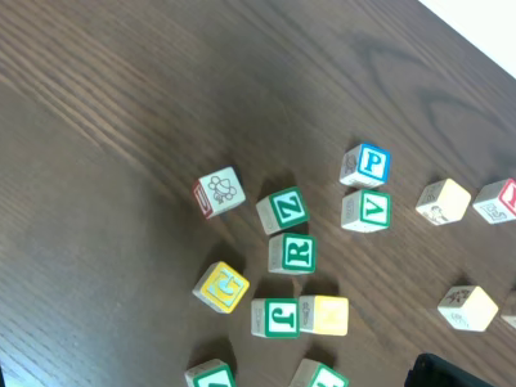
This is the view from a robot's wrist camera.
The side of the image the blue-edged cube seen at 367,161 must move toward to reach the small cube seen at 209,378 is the left.
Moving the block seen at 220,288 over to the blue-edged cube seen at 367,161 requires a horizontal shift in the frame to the right.
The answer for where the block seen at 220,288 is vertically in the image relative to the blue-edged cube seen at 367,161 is down.
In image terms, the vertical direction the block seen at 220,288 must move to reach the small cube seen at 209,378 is down.
